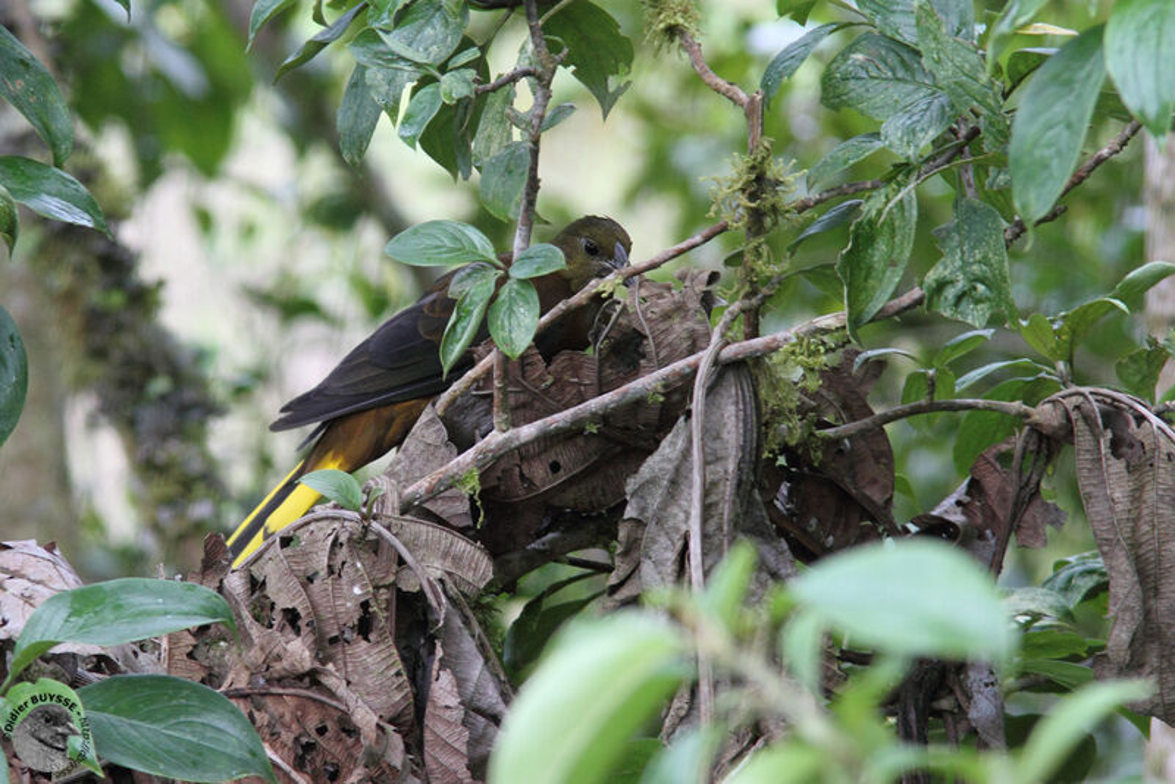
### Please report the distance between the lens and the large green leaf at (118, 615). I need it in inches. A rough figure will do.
around 46 inches

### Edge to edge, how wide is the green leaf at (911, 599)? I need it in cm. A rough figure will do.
around 5 centimeters

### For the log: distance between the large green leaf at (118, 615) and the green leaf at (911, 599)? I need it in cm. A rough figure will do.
around 57 centimeters

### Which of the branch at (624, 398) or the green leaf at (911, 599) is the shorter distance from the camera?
the green leaf

